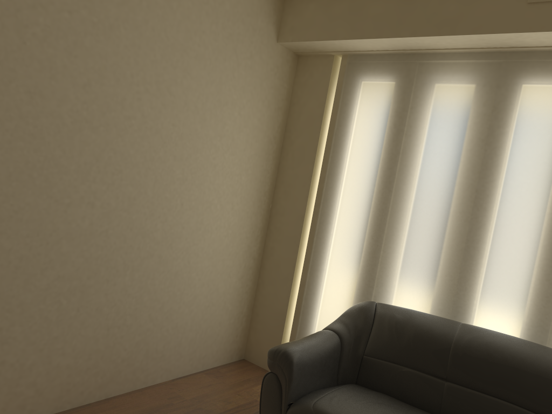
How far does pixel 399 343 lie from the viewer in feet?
9.32

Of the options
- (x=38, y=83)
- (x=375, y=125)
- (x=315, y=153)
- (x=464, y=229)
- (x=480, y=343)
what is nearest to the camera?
(x=38, y=83)

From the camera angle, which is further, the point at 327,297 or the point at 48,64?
the point at 327,297

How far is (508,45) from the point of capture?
290 centimetres

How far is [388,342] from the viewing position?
9.46 feet

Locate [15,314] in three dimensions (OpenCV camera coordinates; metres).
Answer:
(-1.35, 0.56, 2.47)

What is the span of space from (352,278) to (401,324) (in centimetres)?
66

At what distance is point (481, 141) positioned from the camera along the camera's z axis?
303cm

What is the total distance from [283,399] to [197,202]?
56.8 inches

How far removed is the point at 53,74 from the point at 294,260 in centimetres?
221

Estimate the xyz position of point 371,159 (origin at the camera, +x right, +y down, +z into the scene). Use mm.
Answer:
(692, -347, 3479)

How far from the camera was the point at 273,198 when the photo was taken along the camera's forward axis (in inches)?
158

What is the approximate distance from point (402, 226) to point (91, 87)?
84.7 inches

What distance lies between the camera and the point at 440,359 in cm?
268

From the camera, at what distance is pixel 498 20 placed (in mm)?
2747

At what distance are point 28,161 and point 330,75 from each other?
90.6 inches

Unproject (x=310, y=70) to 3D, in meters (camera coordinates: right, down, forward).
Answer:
(0.28, -1.10, 3.87)

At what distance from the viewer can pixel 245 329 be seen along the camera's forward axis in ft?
13.2

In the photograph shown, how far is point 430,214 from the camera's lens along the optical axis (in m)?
3.19

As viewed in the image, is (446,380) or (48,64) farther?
(446,380)

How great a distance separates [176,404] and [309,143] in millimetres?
2142

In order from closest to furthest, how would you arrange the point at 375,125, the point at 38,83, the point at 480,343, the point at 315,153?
1. the point at 38,83
2. the point at 480,343
3. the point at 375,125
4. the point at 315,153

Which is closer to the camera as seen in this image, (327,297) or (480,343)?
(480,343)
